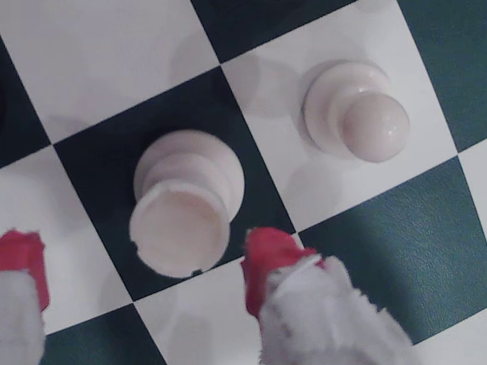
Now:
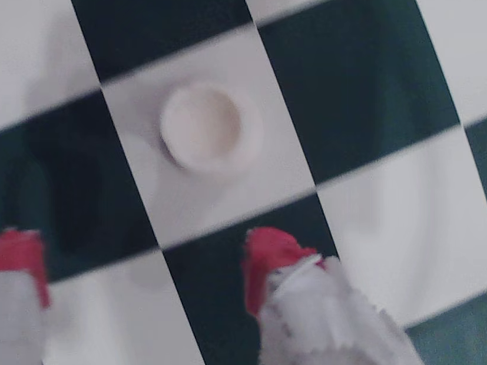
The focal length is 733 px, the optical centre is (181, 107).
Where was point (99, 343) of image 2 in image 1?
out of view
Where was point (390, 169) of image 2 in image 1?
[436, 347]
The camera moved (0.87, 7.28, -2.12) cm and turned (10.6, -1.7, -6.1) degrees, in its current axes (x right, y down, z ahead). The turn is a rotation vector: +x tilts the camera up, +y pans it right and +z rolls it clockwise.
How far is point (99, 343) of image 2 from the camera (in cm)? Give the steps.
In image 1: out of view, so can't triangulate
Depth ≈ 15.8 cm
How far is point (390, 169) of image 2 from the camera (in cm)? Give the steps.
In image 1: (436, 347)
Lens distortion: too large to triangulate
Depth ≈ 15.4 cm
